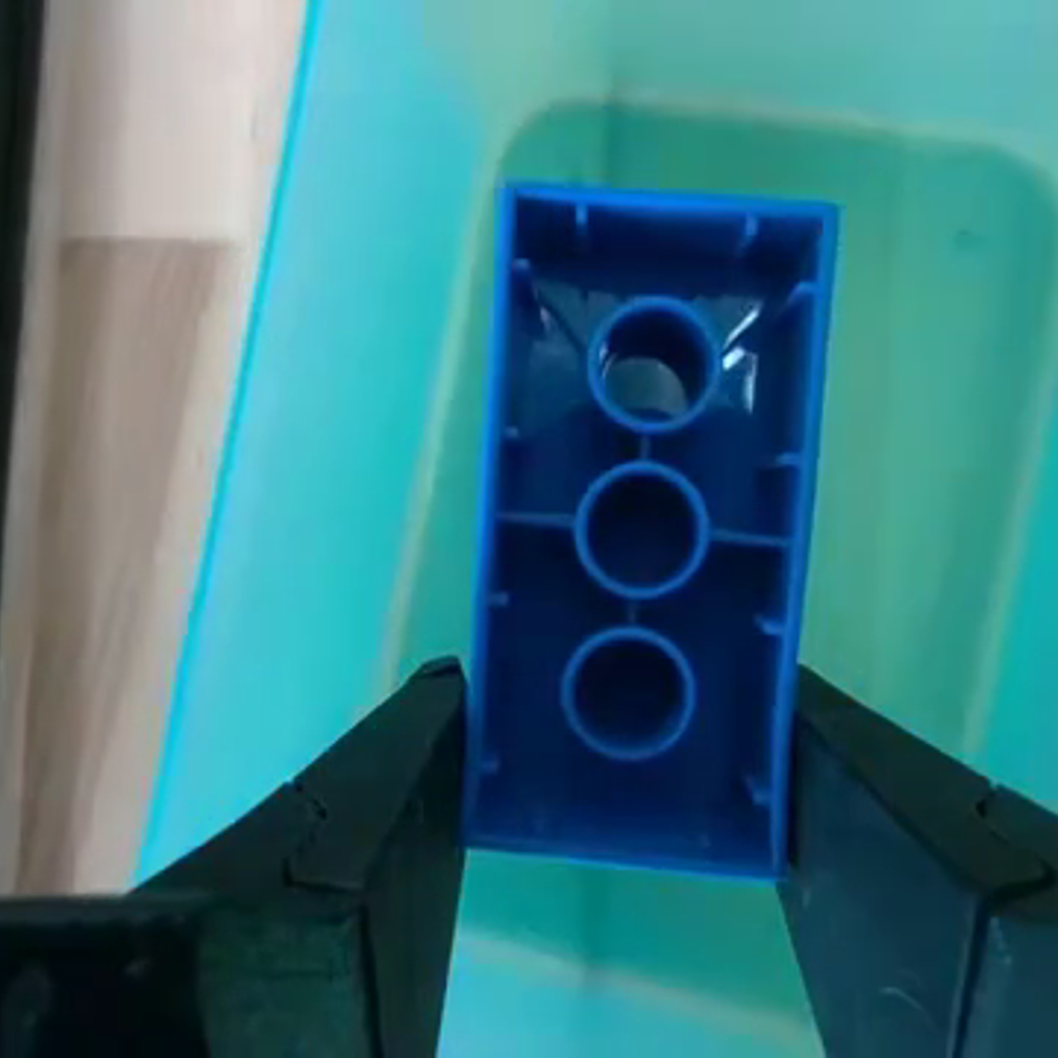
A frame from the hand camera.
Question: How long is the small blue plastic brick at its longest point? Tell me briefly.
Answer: The longest measurement of the small blue plastic brick is around 2.5 inches.

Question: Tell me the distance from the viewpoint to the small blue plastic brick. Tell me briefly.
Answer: The z-distance from the camera to the small blue plastic brick is 3.8 inches.

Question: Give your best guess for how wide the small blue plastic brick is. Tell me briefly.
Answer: To fit around the small blue plastic brick, the fingers should spread 1.2 inches.

